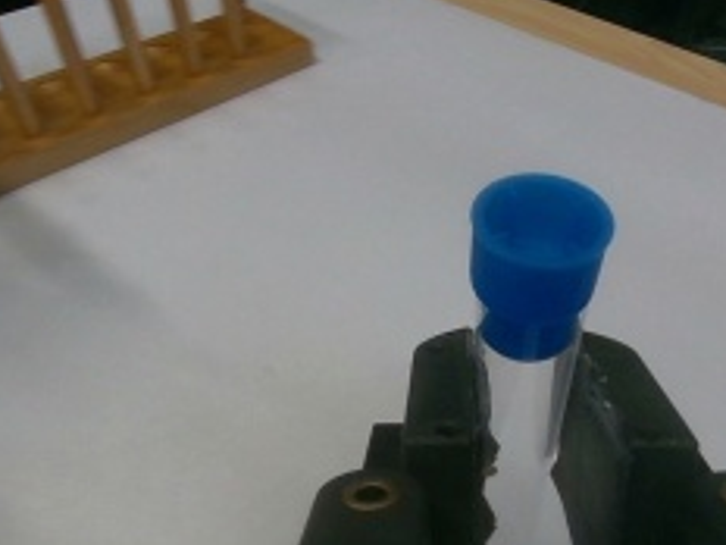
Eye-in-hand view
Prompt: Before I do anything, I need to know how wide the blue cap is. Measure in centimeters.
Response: ~1.3cm

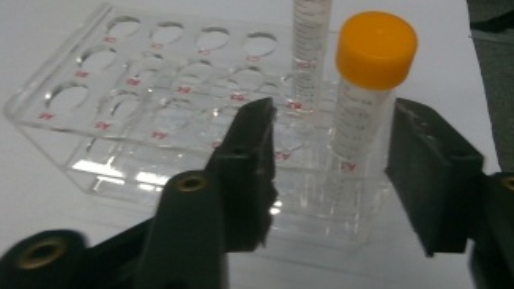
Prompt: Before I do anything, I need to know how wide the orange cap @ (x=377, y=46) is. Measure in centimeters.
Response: ~2.0cm

